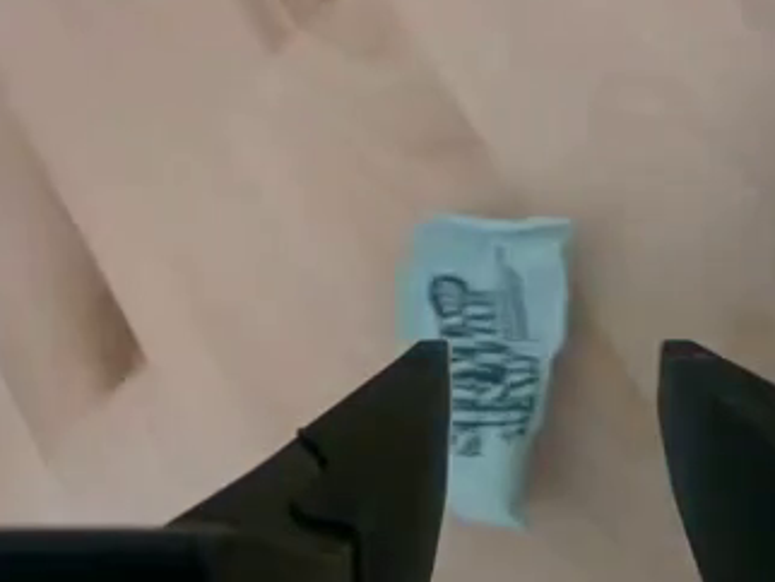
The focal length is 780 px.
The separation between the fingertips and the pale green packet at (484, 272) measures 2.9 cm.
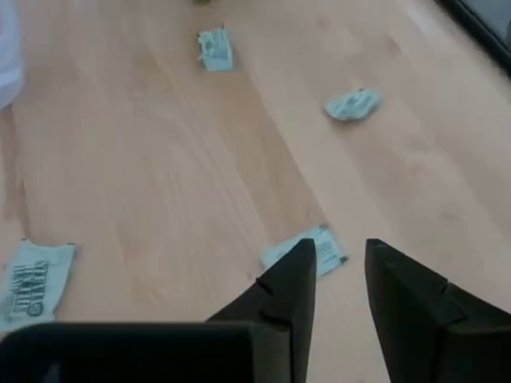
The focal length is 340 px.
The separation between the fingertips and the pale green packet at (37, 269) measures 20.0 cm.
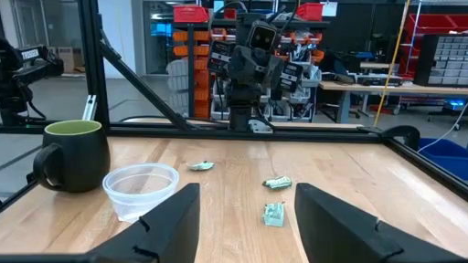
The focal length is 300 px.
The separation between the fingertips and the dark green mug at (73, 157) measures 40.1 cm.
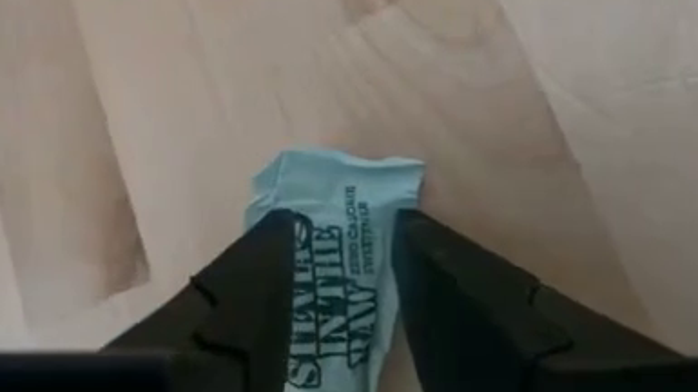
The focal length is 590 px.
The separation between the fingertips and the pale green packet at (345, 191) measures 0.9 cm.
